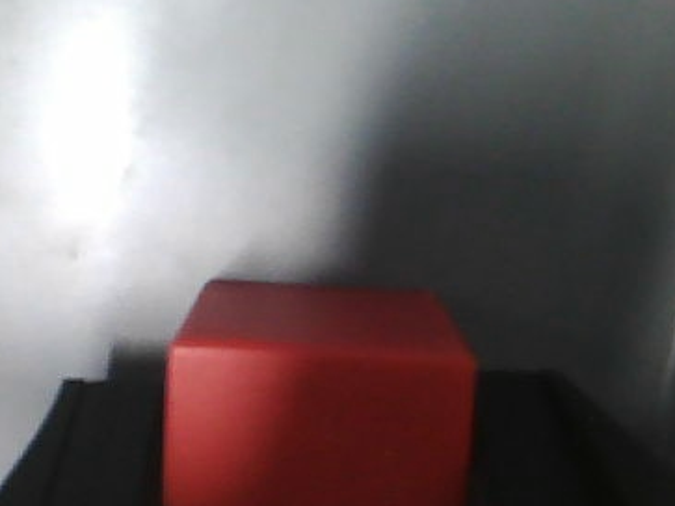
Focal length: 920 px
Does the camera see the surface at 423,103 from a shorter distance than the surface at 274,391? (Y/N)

N.

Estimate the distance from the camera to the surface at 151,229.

5.5 in.

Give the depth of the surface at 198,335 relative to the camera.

4.2 in.

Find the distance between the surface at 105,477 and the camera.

3.9 in.

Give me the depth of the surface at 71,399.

4.4 in.

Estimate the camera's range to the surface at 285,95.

5.5 in.

